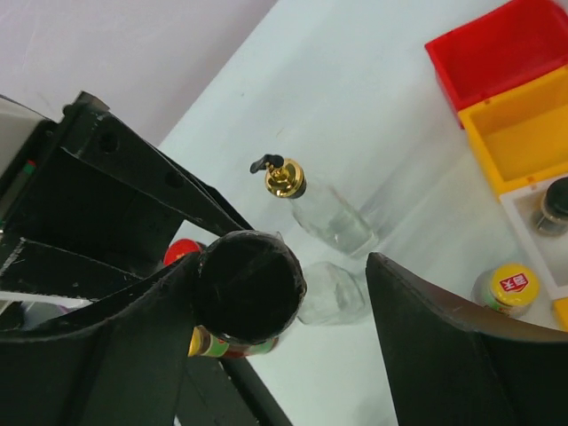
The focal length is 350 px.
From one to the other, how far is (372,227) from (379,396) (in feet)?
0.756

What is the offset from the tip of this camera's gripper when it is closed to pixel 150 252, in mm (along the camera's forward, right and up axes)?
(53, -79, -5)

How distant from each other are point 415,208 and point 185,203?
0.408 metres

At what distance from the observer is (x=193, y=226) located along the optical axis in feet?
2.220

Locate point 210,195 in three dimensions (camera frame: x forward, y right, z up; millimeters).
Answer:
(205, -46, 12)

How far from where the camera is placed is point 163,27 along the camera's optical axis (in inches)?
26.63

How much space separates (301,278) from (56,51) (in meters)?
0.693

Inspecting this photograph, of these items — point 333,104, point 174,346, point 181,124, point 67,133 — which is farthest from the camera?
point 181,124

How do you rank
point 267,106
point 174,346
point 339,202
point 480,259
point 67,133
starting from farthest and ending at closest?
point 267,106, point 480,259, point 339,202, point 67,133, point 174,346

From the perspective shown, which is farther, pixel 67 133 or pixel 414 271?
pixel 414 271

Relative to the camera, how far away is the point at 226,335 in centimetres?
12.3

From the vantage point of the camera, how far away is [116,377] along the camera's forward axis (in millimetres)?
75

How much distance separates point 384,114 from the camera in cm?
56.4

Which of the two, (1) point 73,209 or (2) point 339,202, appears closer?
(1) point 73,209

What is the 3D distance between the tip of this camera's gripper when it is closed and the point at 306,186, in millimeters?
173

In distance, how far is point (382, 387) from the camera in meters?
0.456

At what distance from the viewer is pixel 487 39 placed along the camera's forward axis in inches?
18.97

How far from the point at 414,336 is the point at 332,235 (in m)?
0.302

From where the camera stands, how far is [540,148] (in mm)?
452

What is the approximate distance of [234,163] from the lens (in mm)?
673

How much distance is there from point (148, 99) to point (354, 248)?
1.862 feet

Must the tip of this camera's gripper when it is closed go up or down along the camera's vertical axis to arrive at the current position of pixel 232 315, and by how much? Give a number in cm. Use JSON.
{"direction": "down", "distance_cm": 1.9}

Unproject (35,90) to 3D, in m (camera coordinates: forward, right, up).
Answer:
(0.612, -0.451, 0.223)

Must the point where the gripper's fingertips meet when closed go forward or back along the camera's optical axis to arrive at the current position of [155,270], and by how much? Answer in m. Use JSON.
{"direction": "forward", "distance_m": 0.042}

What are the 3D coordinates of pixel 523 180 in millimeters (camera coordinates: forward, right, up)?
(382, 261, 38)

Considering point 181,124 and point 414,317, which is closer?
point 414,317

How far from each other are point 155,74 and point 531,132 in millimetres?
686
